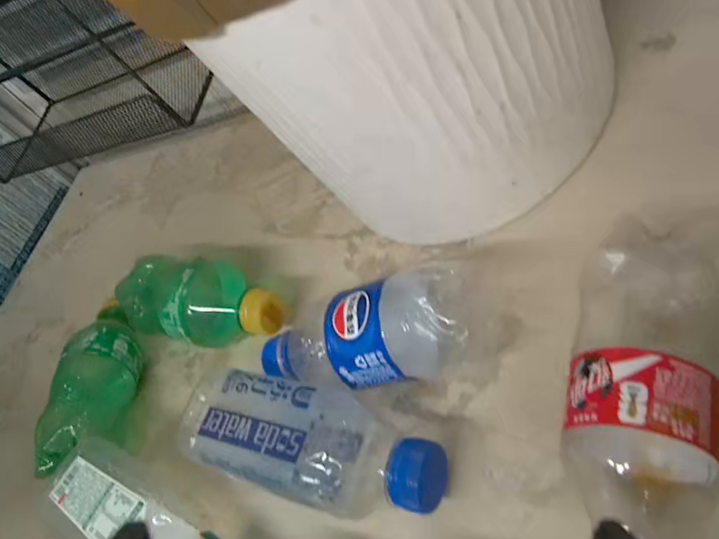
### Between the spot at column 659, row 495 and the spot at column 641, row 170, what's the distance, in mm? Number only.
175

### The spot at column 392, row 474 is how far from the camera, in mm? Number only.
306

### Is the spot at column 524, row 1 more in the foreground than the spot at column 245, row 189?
yes

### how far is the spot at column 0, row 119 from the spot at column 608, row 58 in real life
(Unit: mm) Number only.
700

